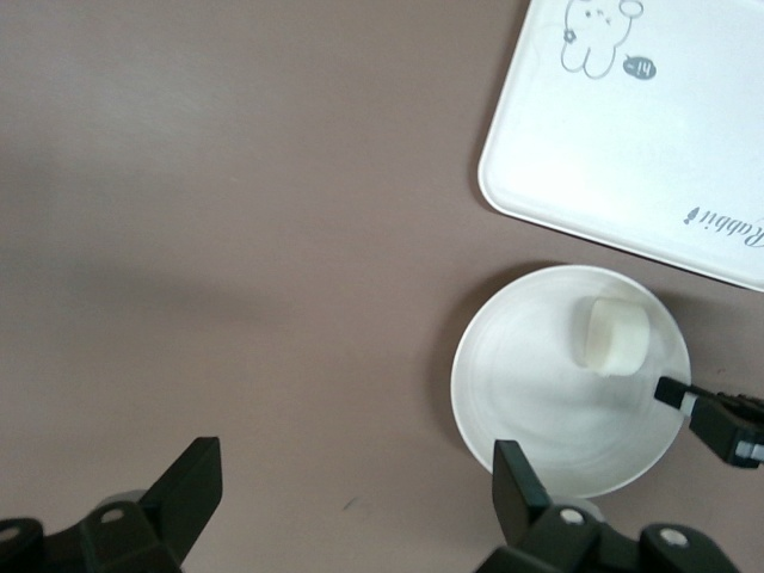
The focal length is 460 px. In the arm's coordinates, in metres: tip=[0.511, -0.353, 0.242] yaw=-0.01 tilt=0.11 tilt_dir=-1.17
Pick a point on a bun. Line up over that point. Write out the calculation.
Bun: pixel (616, 334)
Spot straight below the gripper: (361, 310)
Error right in the image ~ 0.209 m
Error up in the image ~ -0.019 m
Image right, in the arm's axes = (cos(yaw), sin(yaw)) = (cos(-0.01), sin(-0.01)) = (1.000, -0.010)
Image up, in the arm's axes = (-sin(yaw), cos(yaw)) = (0.010, 1.000)
Move = error right * image right + error up * image up = 0.209 * (1.000, -0.010) + (-0.019) * (0.010, 1.000) = (0.209, -0.021) m
New position = tip + move = (0.511, -0.353) + (0.209, -0.021) = (0.720, -0.374) m
Distance to move = sqrt(0.209**2 + (-0.021)**2) = 0.210 m
Lined up before moving (within 0.02 m)? 0.210 >= 0.02, so no
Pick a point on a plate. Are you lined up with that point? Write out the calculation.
Plate: pixel (537, 383)
Spot straight below the gripper: (361, 310)
Error right in the image ~ 0.160 m
Error up in the image ~ -0.074 m
Image right, in the arm's axes = (cos(yaw), sin(yaw)) = (cos(-0.01), sin(-0.01)) = (1.000, -0.010)
Image up, in the arm's axes = (-sin(yaw), cos(yaw)) = (0.010, 1.000)
Move = error right * image right + error up * image up = 0.160 * (1.000, -0.010) + (-0.074) * (0.010, 1.000) = (0.159, -0.076) m
New position = tip + move = (0.511, -0.353) + (0.159, -0.076) = (0.670, -0.429) m
Distance to move = sqrt(0.159**2 + (-0.076)**2) = 0.176 m
Lined up (within 0.02 m)? 0.176 >= 0.02, so no
